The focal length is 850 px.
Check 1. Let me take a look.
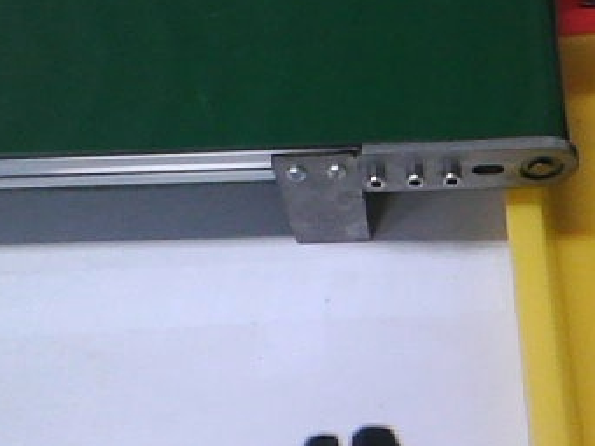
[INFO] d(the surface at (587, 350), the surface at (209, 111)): 17.9 centimeters
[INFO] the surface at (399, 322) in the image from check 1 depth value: 36.1 centimeters
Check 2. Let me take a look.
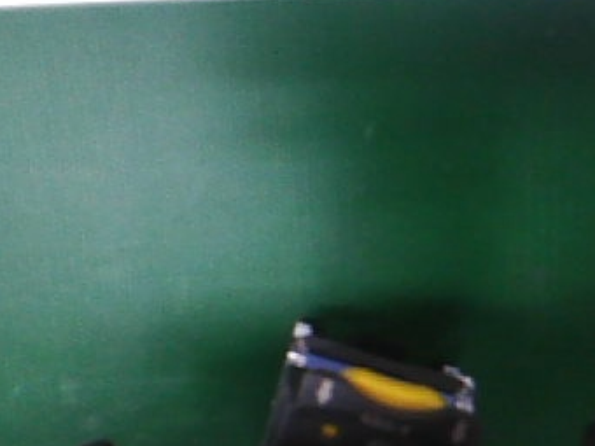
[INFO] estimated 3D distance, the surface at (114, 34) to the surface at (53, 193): 2.8 centimeters
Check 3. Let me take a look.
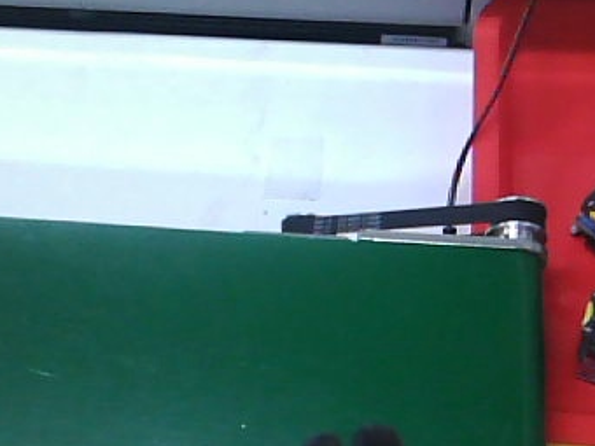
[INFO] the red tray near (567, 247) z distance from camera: 42.6 centimeters
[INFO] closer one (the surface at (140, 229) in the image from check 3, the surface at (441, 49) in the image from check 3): the surface at (140, 229) in the image from check 3
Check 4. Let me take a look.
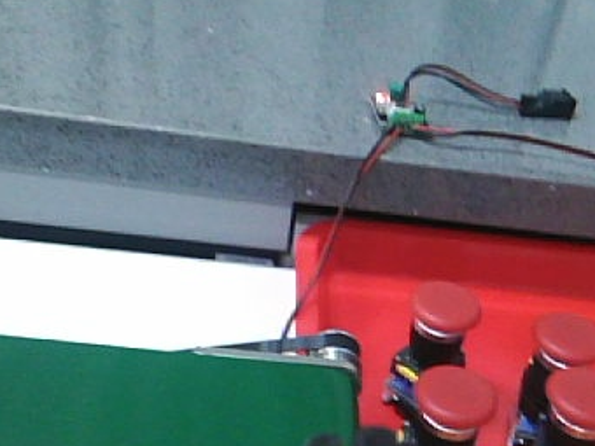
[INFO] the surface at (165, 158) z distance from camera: 54.0 centimeters
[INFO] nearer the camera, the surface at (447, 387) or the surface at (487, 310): the surface at (447, 387)
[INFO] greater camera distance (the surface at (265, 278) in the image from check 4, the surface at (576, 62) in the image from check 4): the surface at (576, 62) in the image from check 4
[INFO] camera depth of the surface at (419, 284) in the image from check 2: 14.2 centimeters
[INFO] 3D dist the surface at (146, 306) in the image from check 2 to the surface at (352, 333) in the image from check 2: 3.5 centimeters
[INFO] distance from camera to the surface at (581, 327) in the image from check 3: 36.2 centimeters
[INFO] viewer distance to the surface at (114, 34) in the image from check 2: 13.9 centimeters
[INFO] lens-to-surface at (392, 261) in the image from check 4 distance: 57.8 centimeters
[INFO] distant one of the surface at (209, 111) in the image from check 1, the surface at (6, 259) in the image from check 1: the surface at (6, 259) in the image from check 1
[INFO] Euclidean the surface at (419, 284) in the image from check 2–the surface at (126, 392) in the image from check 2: 5.3 centimeters
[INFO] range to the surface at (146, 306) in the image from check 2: 14.6 centimeters
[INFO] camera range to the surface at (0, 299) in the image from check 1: 39.8 centimeters
